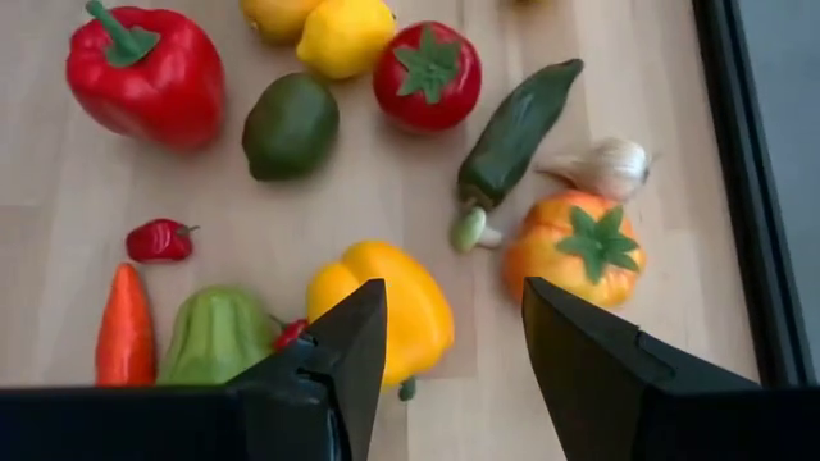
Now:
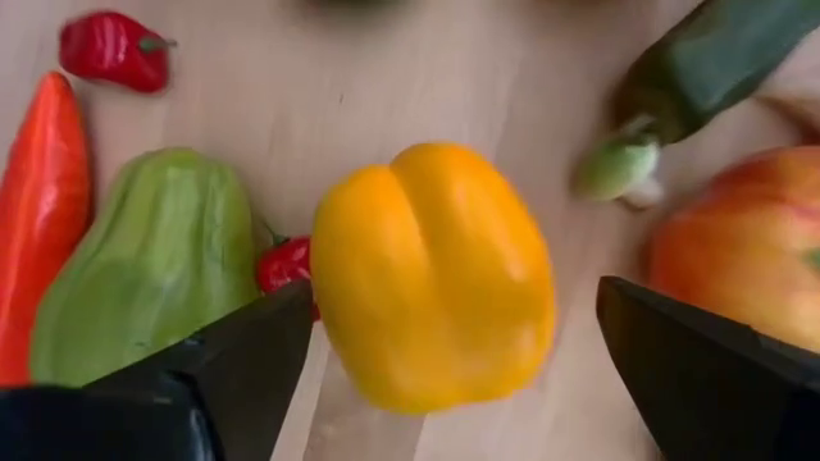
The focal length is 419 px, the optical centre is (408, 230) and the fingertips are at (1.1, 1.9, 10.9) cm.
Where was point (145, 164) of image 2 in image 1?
[198, 298]
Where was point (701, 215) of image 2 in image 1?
[518, 242]
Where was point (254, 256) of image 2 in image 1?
[272, 338]
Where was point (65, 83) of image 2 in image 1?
[131, 268]
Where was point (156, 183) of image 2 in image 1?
[208, 307]
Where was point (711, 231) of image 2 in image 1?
[519, 248]
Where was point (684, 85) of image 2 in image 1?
[484, 179]
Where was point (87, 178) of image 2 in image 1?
[150, 324]
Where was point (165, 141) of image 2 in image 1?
[199, 285]
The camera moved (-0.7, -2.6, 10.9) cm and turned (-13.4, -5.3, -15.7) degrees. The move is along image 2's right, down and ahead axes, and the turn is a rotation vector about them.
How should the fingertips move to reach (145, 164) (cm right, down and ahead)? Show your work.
In image 1: (198, 298)
Lens distortion: small
Corrected for the turn = (198, 298) rotated by (13.4, 5.3, 15.7) degrees = (246, 148)
Parallax in x = 246 − 145 = 101 px
Pixels from centre = 246 − 408 = -162 px
Depth = (focal length × move right − pixels from centre × move ahead) / parallax = (419 × (-0.7) − (-162) × 10.9) / 101 = (-293.3 − (-1765.8)) / 101 = 1472.5 / 101 = 14.6 cm
Right of the camera = (x − centre x) × depth / focal length = (145 − 408) × 14.6 / 419 = -9.2 cm
Down from the camera = (y − centre y) × depth / focal length = (164 − 230) × 14.6 / 419 = -2.3 cm
From the fingertips = (right, down, depth) − fingertips = (-9.2, -2.3, 14.6) − (1.1, 1.9, 10.9) = (-10.3, -4.2, 3.7) cm
Between the fingers? no
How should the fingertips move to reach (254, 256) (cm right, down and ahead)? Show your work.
In image 1: (272, 338)
Lens distortion: small
Corrected for the turn = (272, 338) rotated by (13.4, 5.3, 15.7) degrees = (306, 204)
Parallax in x = 306 − 254 = 52 px
Pixels from centre = 306 − 408 = -102 px
Depth = (focal length × move right − pixels from centre × move ahead) / parallax = (419 × (-0.7) − (-102) × 10.9) / 52 = (-293.3 − (-1111.8)) / 52 = 818.5 / 52 = 15.7 cm
Right of the camera = (x − centre x) × depth / focal length = (254 − 408) × 15.7 / 419 = -5.8 cm
Down from the camera = (y − centre y) × depth / focal length = (256 − 230) × 15.7 / 419 = 1.0 cm
From the fingertips = (right, down, depth) − fingertips = (-5.8, 1.0, 15.7) − (1.1, 1.9, 10.9) = (-6.9, -0.9, 4.8) cm
Between the fingers? no
